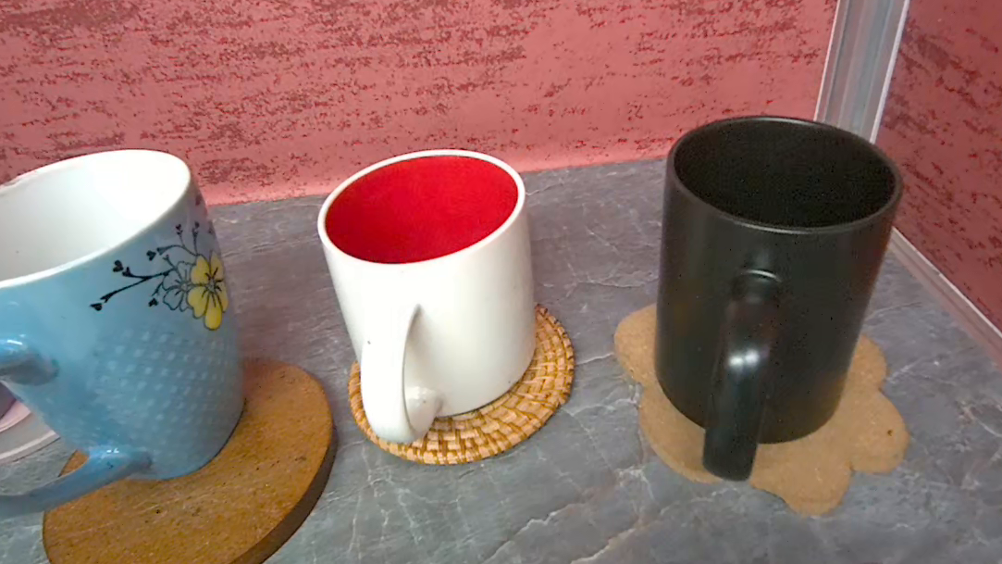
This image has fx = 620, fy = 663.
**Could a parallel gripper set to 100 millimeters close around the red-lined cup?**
Yes.

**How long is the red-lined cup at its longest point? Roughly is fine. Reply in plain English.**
At full length, the red-lined cup measures close to 112 millimeters.

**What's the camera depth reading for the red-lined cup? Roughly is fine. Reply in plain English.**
The distance from the camera to the red-lined cup is 295 millimeters.

